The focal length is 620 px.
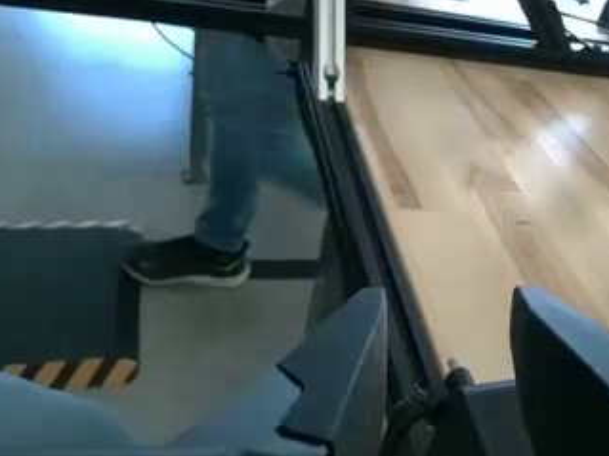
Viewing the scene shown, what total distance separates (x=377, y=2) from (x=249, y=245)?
970 mm

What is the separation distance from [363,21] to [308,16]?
82 mm

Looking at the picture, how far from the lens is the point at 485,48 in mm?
548

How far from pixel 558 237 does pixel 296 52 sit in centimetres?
27.2

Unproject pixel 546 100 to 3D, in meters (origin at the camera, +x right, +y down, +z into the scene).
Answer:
(0.209, -0.110, 0.510)

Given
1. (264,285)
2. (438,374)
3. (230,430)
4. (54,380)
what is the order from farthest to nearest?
1. (264,285)
2. (54,380)
3. (438,374)
4. (230,430)

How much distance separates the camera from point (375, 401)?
0.086 m

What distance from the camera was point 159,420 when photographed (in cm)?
118.1

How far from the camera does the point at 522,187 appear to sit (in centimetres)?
38.5

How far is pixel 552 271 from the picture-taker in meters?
0.318

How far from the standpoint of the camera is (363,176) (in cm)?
36.7

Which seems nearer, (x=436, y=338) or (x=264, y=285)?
(x=436, y=338)

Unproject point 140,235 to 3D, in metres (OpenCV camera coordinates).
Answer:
(-0.378, 0.018, 1.551)

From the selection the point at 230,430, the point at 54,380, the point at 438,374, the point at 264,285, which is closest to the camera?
the point at 230,430

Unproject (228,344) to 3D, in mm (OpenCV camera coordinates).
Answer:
(-152, 242, 1342)

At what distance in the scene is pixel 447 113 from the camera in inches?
17.90

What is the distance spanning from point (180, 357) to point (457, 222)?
1048 mm

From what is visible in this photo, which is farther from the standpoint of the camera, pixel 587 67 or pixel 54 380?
pixel 54 380

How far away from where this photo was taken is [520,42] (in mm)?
555

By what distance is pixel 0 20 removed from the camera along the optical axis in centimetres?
244.8

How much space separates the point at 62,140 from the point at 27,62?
20.14 inches

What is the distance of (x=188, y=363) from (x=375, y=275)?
1054 mm

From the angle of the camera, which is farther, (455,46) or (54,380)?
(54,380)
